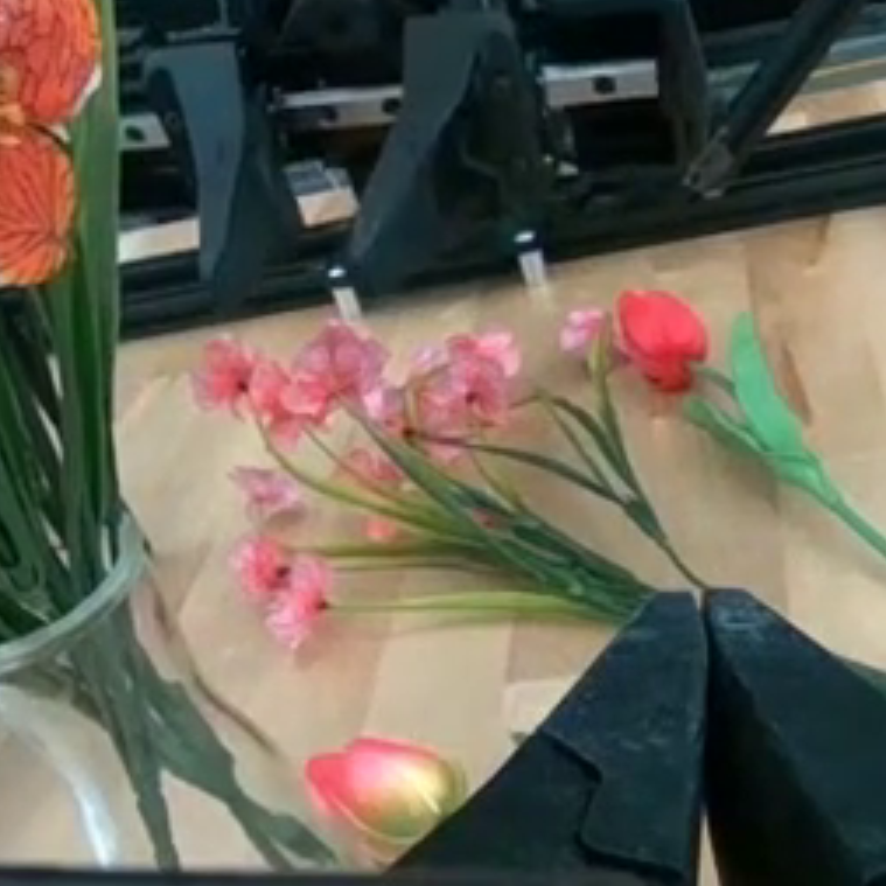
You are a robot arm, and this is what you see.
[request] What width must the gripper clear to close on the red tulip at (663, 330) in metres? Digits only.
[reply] 0.04
